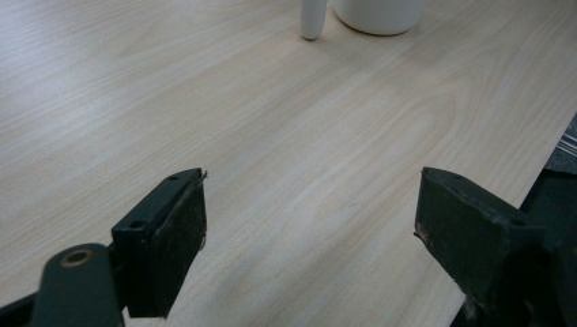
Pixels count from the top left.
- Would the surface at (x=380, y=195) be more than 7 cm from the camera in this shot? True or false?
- True
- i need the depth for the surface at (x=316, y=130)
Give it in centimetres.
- Approximately 17.0 cm.
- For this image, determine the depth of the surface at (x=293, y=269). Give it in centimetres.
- It's roughly 12.2 cm from the lens.
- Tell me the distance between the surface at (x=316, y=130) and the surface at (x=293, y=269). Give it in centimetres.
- roughly 8.0 cm
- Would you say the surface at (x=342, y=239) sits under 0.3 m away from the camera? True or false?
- True
